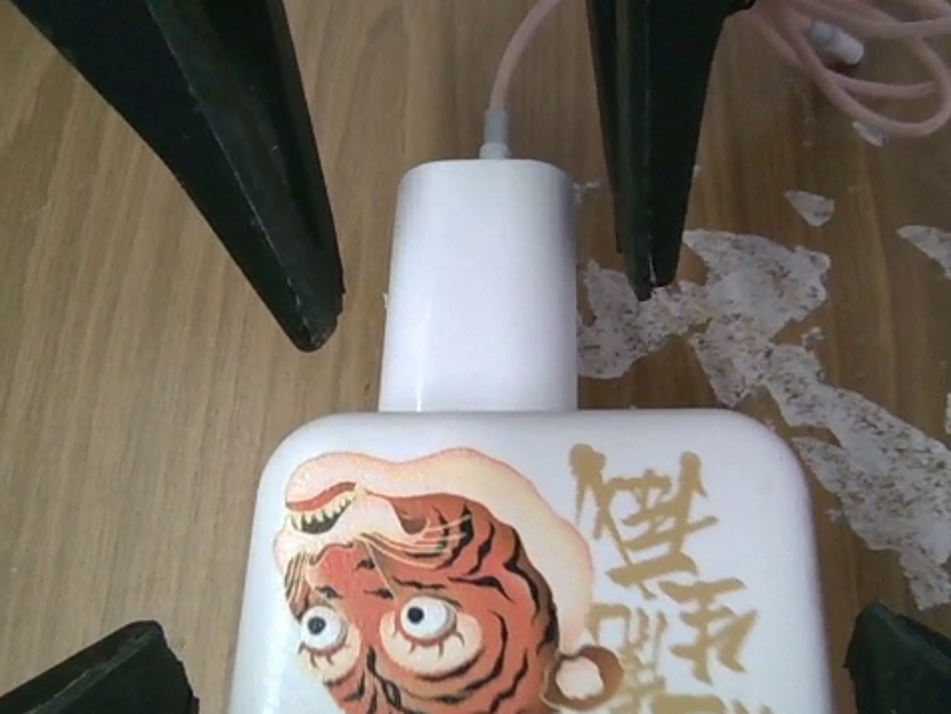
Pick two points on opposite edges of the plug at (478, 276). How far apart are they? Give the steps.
Actual size ~ 2.5 cm
Endpoints: (389, 276), (575, 276)
Size in pixels = 575 - 389 = 186 px
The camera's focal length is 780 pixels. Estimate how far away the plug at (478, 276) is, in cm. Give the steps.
Depth = focal length * actual size / size in pixels = 780 * 2.5 / 186 = 10.5 cm
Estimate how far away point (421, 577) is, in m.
0.074
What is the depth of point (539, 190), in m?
0.109
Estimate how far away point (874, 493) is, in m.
0.160
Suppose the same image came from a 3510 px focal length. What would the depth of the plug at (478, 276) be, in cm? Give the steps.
Depth = focal length * actual size / size in pixels = 3510 * 2.5 / 186 = 47.2 cm
